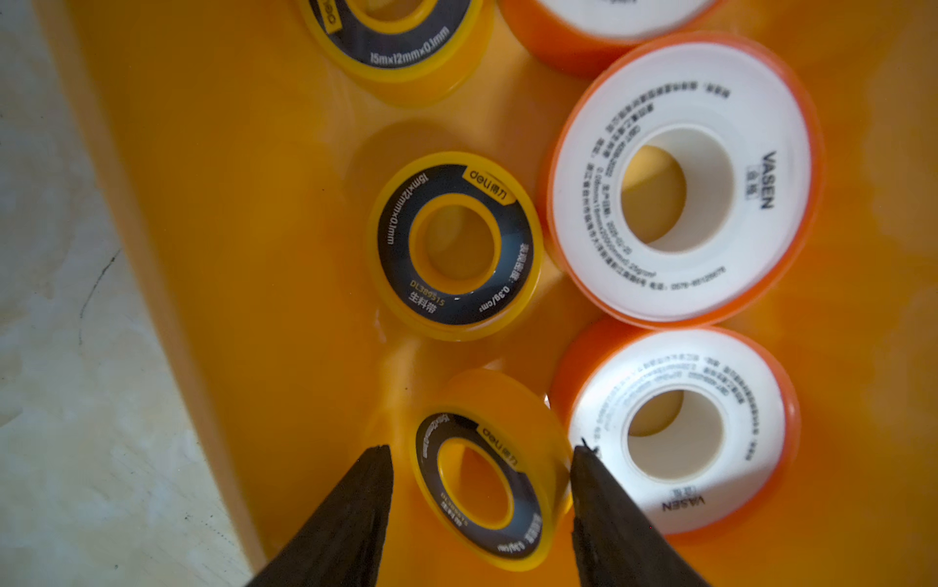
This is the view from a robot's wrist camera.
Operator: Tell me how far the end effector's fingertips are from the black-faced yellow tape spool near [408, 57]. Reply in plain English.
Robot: The gap between the jaw tips and the black-faced yellow tape spool near [408, 57] is about 11 cm.
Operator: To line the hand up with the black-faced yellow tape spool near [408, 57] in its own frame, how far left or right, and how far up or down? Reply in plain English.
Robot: The in-plane displacement from the gripper axis to the black-faced yellow tape spool near [408, 57] amounts to 2 cm left and 10 cm up.
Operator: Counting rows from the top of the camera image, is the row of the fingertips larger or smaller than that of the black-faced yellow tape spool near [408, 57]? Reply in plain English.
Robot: The row number is larger for the fingertips.
